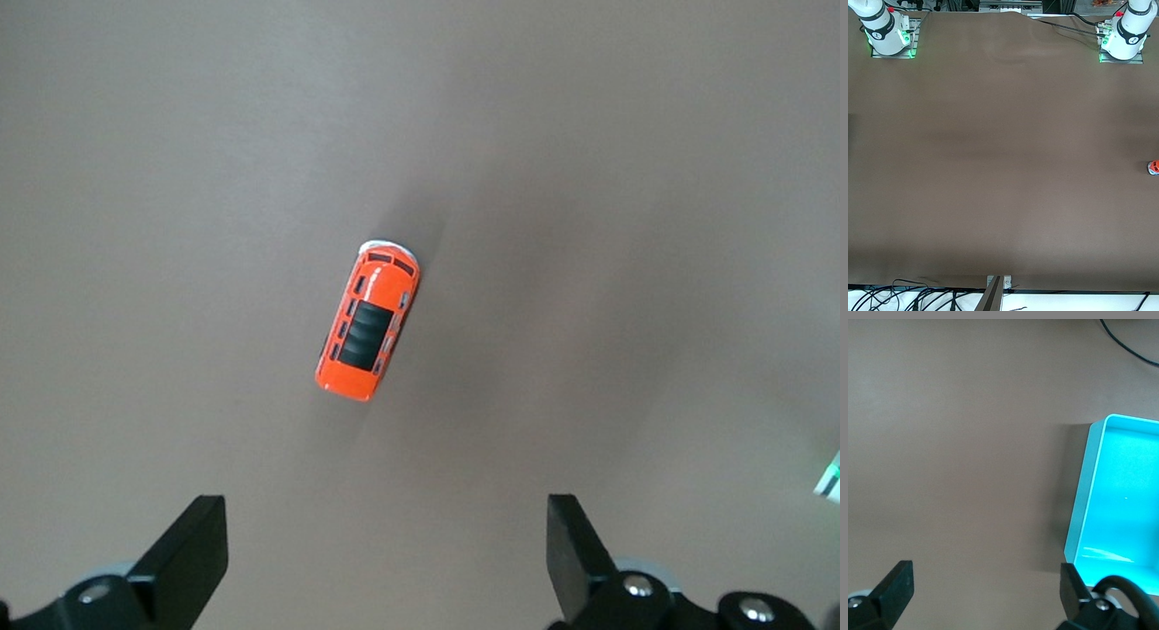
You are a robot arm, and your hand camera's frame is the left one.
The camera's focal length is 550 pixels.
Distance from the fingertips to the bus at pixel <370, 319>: 25cm.
